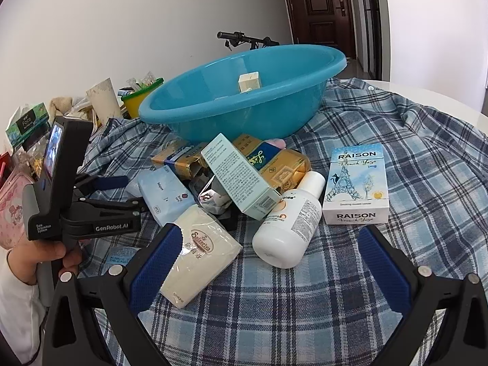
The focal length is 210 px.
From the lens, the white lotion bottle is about 14 centimeters away.
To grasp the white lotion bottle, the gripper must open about 4 centimeters.
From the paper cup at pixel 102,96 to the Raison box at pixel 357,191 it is 62 centimeters.
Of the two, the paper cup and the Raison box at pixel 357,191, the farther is the paper cup.
